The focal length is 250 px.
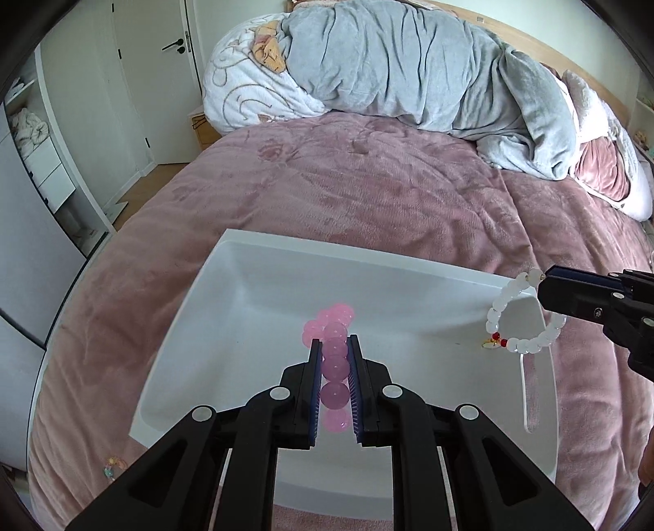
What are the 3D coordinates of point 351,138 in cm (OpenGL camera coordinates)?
(5.0, 33.4, -51.4)

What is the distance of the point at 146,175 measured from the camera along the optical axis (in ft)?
5.319

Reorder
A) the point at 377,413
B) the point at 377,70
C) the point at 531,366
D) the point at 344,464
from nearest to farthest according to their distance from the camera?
1. the point at 377,413
2. the point at 344,464
3. the point at 531,366
4. the point at 377,70

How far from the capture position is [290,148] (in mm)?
470

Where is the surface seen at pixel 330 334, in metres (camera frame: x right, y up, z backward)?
(0.001, -0.028, -0.132)

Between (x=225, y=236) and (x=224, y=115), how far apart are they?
0.556 metres

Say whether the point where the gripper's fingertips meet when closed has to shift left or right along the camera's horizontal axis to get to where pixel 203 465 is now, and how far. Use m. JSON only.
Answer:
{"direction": "left", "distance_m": 0.033}

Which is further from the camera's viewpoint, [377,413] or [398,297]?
[398,297]

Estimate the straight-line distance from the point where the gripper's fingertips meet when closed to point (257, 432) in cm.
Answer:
7.5

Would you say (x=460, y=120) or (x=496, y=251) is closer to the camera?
(x=496, y=251)

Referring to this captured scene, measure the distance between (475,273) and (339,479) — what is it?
21.1 centimetres

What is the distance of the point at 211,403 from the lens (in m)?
0.200

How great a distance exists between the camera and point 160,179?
1.528 meters

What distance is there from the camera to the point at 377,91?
0.492 m

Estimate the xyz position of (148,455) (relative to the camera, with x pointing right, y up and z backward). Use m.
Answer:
(-0.050, -0.048, -0.043)

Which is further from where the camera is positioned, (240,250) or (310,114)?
(310,114)

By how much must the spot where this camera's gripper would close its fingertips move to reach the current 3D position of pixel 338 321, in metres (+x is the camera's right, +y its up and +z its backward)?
(0.005, 0.012, -0.016)

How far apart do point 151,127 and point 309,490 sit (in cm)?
233.1

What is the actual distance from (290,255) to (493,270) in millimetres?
279

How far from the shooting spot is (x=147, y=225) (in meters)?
0.305

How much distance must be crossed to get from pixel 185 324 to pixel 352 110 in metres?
0.686

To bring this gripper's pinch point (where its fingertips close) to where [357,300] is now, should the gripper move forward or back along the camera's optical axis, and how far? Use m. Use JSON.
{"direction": "forward", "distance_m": 0.096}

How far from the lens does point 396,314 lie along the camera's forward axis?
0.234m

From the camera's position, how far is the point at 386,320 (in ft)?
0.807

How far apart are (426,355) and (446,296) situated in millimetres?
78

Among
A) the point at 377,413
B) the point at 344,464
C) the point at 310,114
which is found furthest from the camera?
the point at 310,114

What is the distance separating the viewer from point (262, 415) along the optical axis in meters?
0.067
